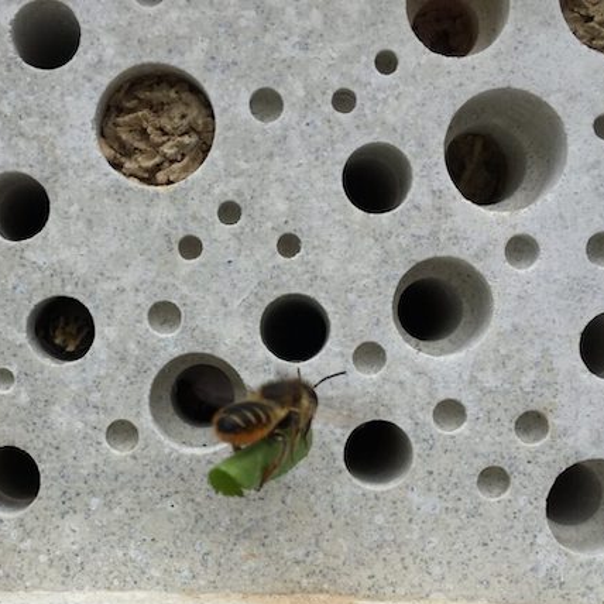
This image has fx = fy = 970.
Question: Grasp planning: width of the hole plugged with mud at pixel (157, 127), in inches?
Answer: Maybe 0.5 in.

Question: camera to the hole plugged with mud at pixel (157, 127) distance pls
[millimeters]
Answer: Depth: 98 mm.

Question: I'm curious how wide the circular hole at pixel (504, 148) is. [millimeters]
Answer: The circular hole at pixel (504, 148): about 12 mm.

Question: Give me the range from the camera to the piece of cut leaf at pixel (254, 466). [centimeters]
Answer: Somewhere near 8.9 cm.

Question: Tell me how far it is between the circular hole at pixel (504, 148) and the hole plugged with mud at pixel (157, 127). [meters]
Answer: I get 0.037 m.

